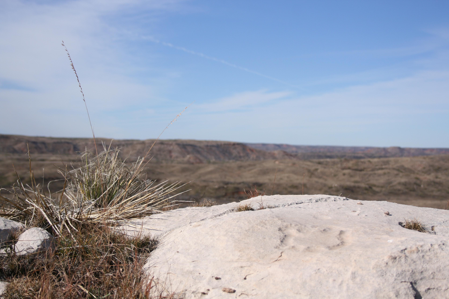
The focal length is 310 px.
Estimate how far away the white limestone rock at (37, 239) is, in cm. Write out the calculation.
Endpoints: (14, 247), (55, 239)
Real size ≈ 37.6 cm
Apparent size = √((55 - 14)² + (247 - 239)²) = 42 px
Distance from the camera = focal length × real size / apparent size = 310 × 37.6 / 42 = 277.5 cm
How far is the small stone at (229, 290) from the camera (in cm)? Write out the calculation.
Endpoints: (222, 288), (235, 291)
Real size ≈ 9.3 cm
Apparent size = √((235 - 222)² + (291 - 288)²) = 13 px
Distance from the camera = focal length × real size / apparent size = 310 × 9.3 / 13 = 221.8 cm
